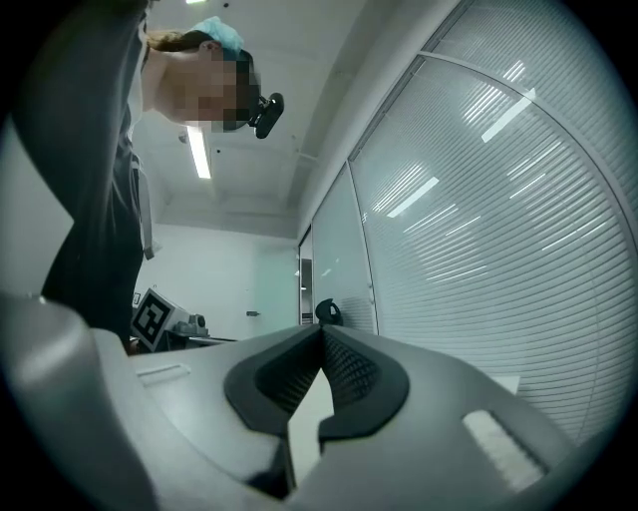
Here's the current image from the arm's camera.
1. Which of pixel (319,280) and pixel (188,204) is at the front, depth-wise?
pixel (319,280)
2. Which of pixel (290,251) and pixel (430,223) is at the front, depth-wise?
pixel (430,223)
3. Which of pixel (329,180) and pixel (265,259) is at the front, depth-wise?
pixel (329,180)
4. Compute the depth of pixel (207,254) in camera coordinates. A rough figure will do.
approx. 2.4 metres
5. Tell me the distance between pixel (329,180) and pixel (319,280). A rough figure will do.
approx. 1.2 metres
